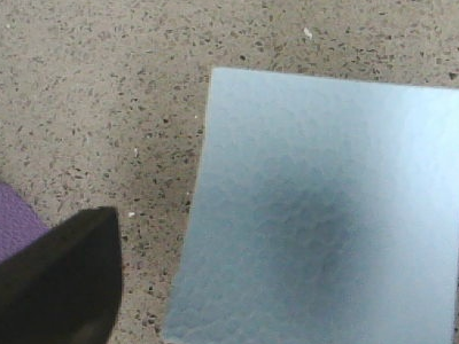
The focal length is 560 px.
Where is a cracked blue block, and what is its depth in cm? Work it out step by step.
Position in the image: (319, 272)
Edge pixels: (190, 220), (458, 247)
Size in the image = sqrt((458 - 190)^2 + (247 - 220)^2) = 269 px
Actual size ≈ 5.6 cm
Depth = focal length * actual size / size in the image = 560 * 5.6 / 269 = 11.7 cm
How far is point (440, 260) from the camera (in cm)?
10.9
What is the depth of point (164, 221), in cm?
25.1
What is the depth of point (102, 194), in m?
0.260
